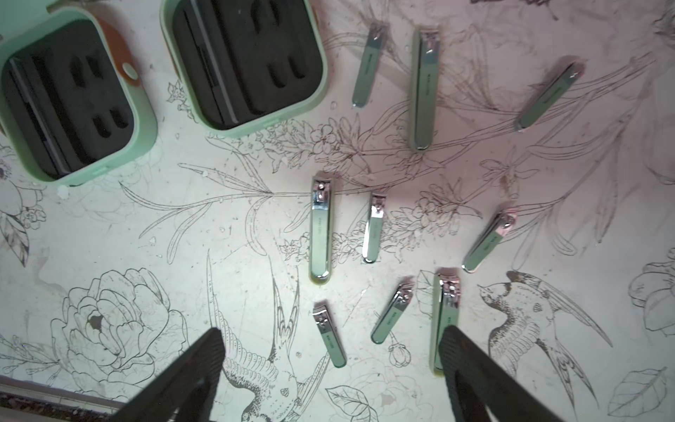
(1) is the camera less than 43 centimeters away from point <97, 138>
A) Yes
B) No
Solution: A)
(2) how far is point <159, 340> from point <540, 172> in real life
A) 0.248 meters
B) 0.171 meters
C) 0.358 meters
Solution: C)
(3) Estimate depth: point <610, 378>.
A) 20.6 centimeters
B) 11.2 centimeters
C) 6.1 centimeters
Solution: A)
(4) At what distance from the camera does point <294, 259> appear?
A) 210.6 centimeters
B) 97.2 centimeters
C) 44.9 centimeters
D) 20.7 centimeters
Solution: D)
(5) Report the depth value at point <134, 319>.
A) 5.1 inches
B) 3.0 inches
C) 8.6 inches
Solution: C)
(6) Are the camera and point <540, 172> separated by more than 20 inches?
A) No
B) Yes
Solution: A)
